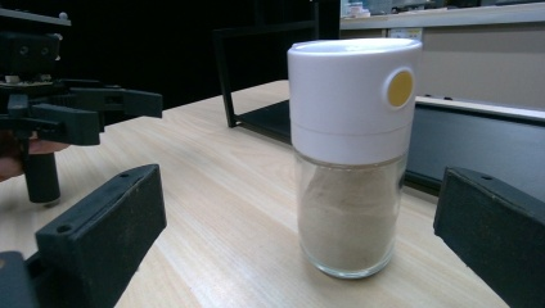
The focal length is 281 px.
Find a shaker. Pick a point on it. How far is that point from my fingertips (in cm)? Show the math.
Where the fingertips would meet: at (293, 170), depth ≈ 11.2 cm
Shaker: at (349, 160), depth ≈ 12.9 cm
Ahead = object depth − fingertip depth = 12.9 − 11.2 = 1.7 cm
Right of the fingertips ≈ 2.7 cm
Down from the fingertips ≈ -0.4 cm
Total distance = √(ahead² + right² + down²) = √(1.7² + 2.7² + (-0.4)²) = 3.2 cm
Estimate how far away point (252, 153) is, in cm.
33.0
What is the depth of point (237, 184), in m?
0.27
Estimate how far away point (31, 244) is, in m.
0.21
